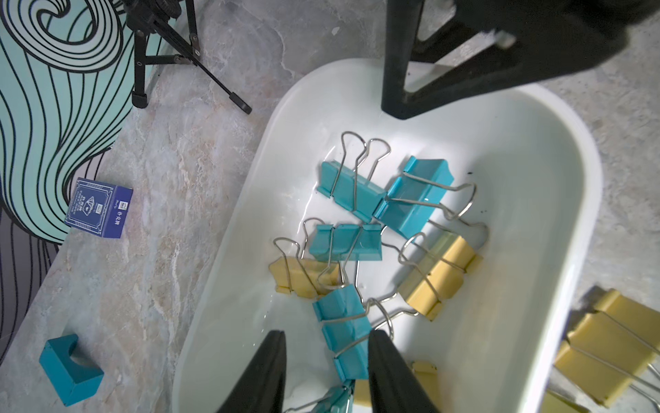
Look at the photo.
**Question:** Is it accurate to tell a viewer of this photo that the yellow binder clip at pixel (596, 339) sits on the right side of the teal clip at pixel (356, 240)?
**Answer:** Yes.

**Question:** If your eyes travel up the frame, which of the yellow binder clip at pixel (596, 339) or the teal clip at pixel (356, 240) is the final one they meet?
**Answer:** The teal clip.

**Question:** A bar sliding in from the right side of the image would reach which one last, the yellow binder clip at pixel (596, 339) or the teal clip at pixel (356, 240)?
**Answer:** The teal clip.

